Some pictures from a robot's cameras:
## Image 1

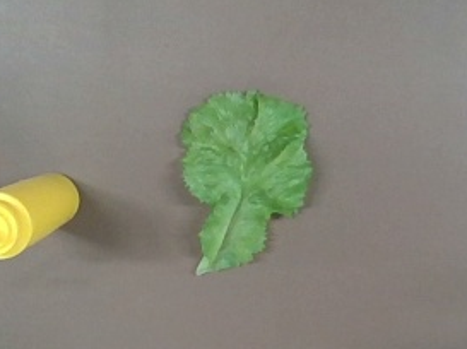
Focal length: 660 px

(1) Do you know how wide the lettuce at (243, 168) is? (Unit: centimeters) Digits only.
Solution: 10.8
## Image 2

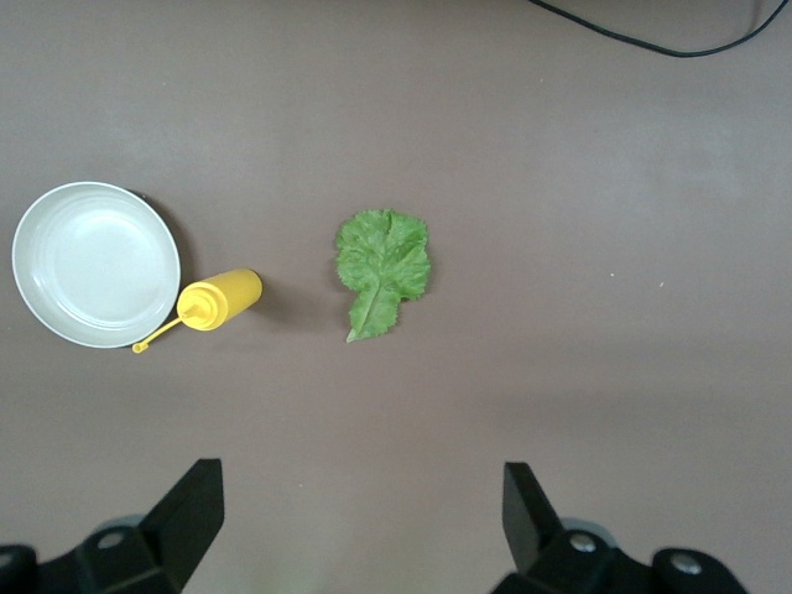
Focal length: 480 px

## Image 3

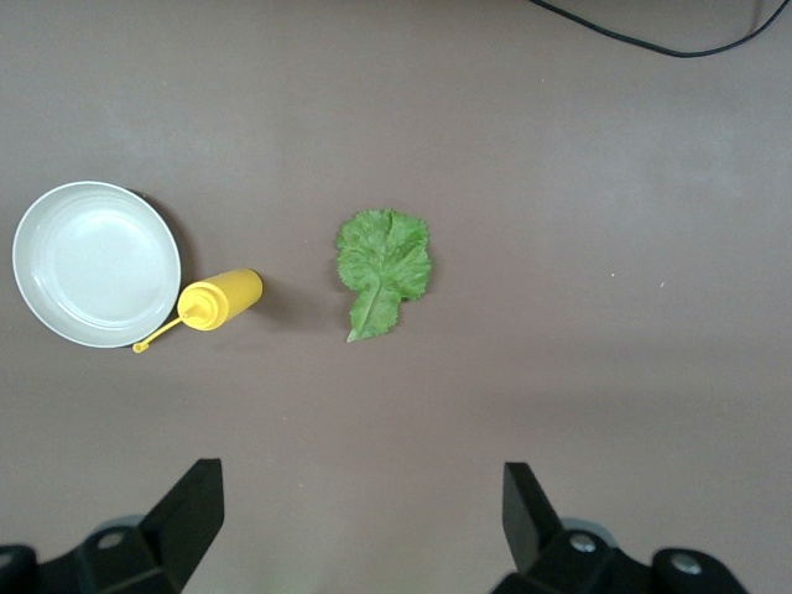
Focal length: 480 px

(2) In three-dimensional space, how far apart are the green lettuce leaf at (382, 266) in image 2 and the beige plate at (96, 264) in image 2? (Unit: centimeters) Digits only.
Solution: 35.2
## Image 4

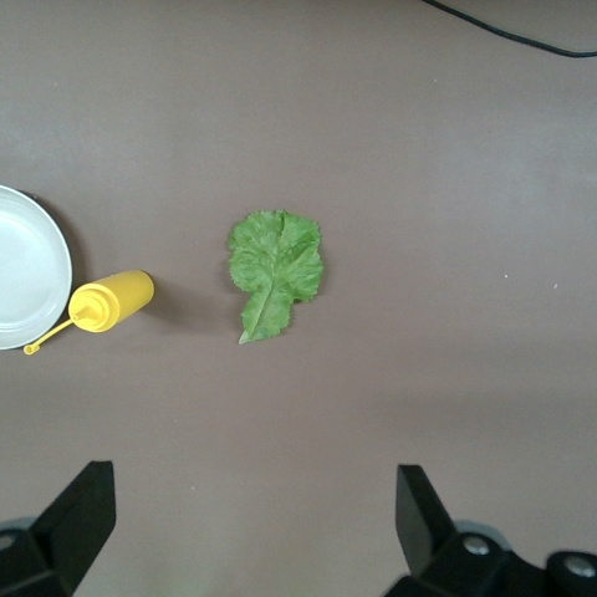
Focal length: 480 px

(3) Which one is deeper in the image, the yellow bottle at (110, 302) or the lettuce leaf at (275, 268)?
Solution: lettuce leaf
